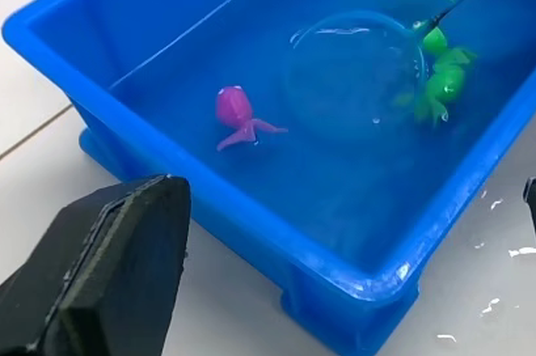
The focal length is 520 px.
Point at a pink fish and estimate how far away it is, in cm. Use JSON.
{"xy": [235, 113], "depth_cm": 24.6}
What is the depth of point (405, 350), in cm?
22.9
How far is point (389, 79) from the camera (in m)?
0.27
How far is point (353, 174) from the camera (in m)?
0.25
